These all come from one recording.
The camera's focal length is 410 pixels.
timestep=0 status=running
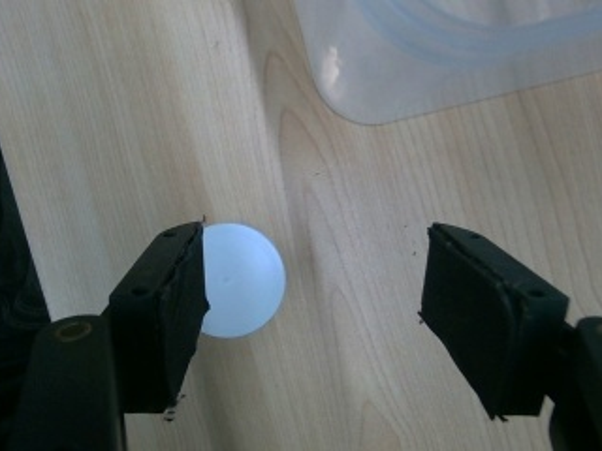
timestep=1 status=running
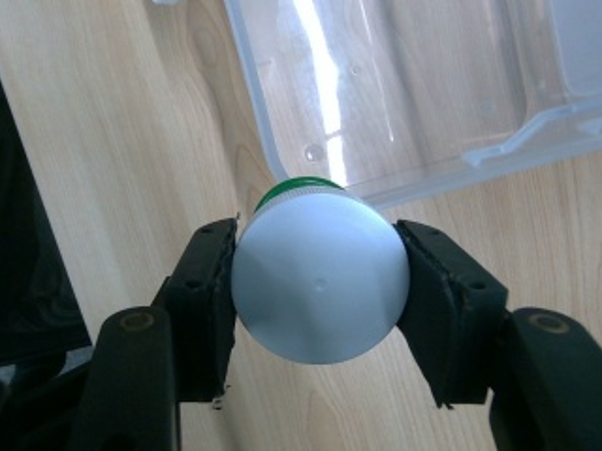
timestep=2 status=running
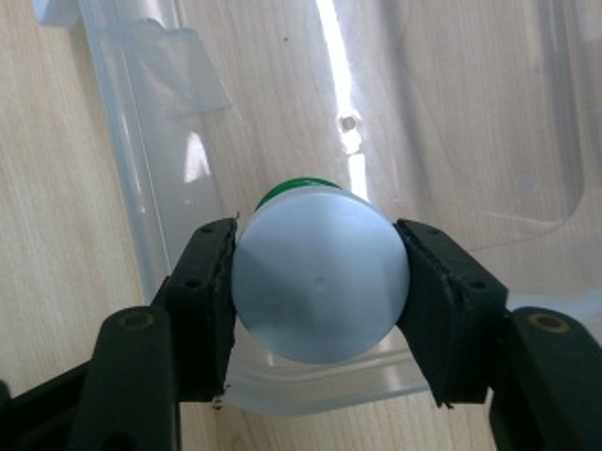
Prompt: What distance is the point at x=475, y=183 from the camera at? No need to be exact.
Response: 0.20 m

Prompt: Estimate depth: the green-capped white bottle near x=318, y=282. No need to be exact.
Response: 0.09 m

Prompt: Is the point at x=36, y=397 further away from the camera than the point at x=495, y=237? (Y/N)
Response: N

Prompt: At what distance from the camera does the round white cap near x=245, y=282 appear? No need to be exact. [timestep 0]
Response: 0.19 m

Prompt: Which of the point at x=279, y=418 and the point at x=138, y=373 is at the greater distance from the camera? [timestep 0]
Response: The point at x=279, y=418

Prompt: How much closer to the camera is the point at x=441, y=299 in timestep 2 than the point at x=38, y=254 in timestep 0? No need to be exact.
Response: 0.11 m

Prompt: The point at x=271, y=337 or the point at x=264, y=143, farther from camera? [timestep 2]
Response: The point at x=264, y=143

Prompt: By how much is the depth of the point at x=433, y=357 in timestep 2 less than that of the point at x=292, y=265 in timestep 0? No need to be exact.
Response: 0.12 m

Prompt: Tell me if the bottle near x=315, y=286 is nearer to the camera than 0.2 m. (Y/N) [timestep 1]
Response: Y

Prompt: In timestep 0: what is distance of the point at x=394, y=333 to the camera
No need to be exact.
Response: 0.20 m

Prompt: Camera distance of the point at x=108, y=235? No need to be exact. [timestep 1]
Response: 0.26 m

